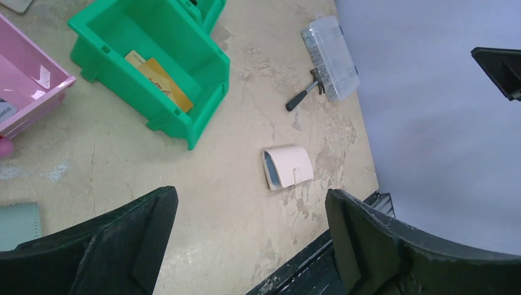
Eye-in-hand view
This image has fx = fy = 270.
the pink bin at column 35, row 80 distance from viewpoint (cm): 26.4
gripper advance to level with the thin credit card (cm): 11.0
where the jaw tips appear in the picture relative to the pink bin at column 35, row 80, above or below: below
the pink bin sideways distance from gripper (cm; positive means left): +22.3
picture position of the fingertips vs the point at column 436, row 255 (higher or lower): higher
